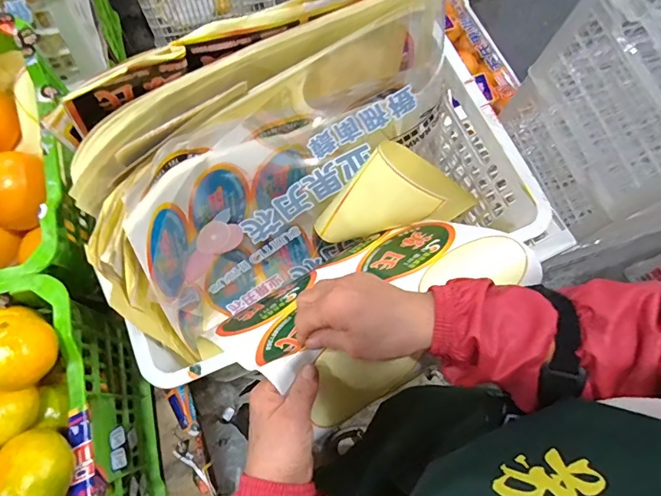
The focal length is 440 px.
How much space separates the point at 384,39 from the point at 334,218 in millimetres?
227

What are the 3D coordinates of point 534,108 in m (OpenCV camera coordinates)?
(0.436, -0.299, 0.975)

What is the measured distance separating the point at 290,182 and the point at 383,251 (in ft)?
0.563

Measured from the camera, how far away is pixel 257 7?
1649mm

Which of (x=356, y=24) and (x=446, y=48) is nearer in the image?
(x=356, y=24)

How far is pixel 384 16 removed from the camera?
50.1 centimetres

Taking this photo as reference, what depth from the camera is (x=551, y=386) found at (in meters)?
0.349

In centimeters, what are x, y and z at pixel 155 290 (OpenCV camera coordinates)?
(-19.9, 4.8, 48.3)

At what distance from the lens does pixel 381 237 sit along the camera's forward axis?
0.559 metres

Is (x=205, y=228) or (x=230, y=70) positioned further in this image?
(x=205, y=228)

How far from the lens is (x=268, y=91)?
1.604 feet

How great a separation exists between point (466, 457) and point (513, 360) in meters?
0.077

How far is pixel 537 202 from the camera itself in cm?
50.4

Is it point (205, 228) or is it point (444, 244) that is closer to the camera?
point (444, 244)

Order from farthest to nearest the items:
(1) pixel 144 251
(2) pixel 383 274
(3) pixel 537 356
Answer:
1. (2) pixel 383 274
2. (1) pixel 144 251
3. (3) pixel 537 356

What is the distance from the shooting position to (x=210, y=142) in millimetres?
495

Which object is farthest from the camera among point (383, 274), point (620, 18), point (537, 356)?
point (620, 18)

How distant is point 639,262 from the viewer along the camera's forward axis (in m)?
1.489

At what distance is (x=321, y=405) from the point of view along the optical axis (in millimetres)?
407

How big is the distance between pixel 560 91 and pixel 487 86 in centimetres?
68.0

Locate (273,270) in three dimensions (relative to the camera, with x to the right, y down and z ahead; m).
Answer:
(-0.092, 0.036, 0.695)

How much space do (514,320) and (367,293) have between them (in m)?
0.112

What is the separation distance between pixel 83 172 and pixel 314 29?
0.295 meters
